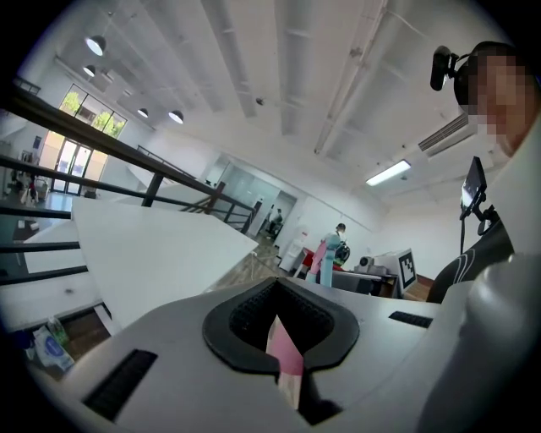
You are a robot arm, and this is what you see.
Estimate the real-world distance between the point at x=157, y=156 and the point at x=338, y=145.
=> Around 4.24 meters
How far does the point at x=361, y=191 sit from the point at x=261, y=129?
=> Around 2.52 meters
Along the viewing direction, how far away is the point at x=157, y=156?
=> Around 2.59 meters
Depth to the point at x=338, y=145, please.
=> Around 1.91 meters
